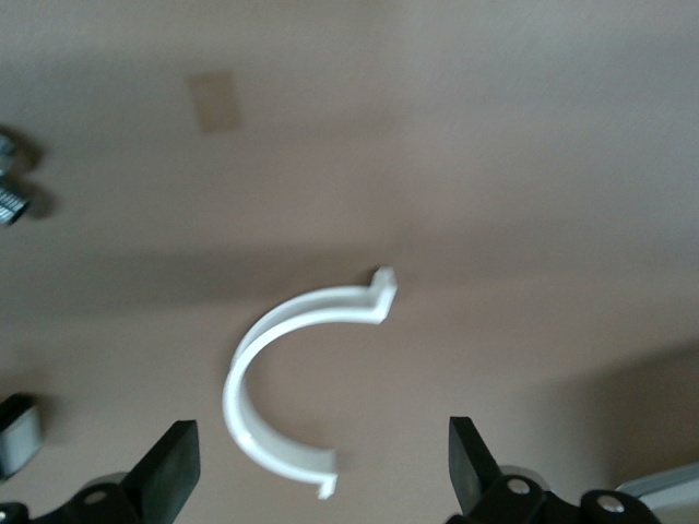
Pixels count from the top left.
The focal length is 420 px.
**Question:** Could you work out the distance between point (433, 218) and point (291, 480)? Give it in centimeters. Format: JSON
**Answer:** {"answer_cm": 25.4}

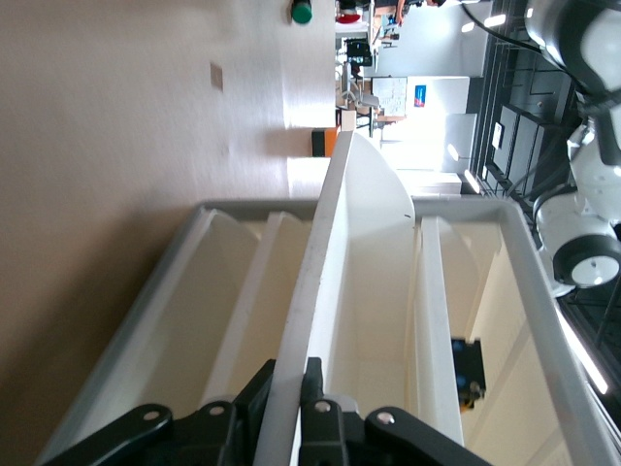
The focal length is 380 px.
**Question:** Could you work out the distance between point (263, 156) and point (497, 298)? Give it in centimeters. Format: JSON
**Answer:** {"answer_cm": 38.8}

